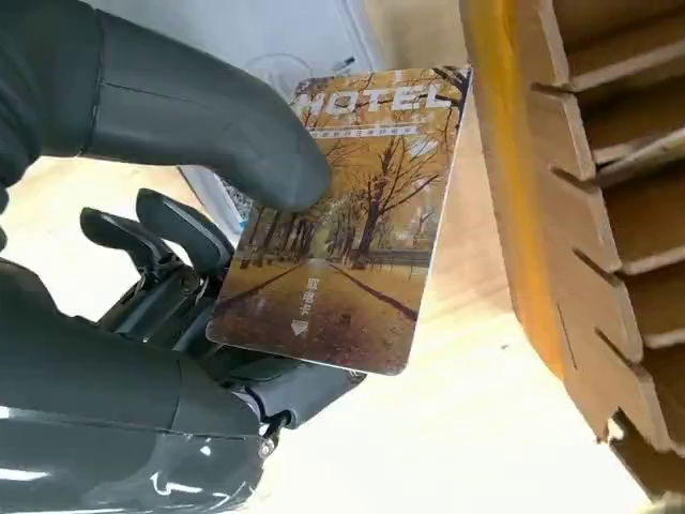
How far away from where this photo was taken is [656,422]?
0.13 metres

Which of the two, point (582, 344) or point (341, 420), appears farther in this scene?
point (341, 420)

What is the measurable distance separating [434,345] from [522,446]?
105mm

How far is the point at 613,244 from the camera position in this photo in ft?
0.42

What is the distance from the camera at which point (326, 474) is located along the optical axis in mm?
297

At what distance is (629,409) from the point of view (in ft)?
0.47

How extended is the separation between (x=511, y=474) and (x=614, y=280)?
0.766 ft

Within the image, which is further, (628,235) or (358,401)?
(358,401)

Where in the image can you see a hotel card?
(343, 226)

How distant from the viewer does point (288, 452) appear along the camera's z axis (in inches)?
11.18

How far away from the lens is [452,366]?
0.27 m

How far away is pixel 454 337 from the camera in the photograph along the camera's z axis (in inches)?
10.38

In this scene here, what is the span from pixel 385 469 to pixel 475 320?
12.0 cm

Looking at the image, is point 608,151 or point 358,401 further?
point 358,401

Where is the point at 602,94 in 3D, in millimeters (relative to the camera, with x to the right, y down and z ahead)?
(93, -58, 169)

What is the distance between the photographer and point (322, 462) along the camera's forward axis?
292 millimetres

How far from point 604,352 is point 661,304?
0.02m

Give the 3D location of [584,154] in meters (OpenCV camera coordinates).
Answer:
(0.065, -0.027, 0.126)
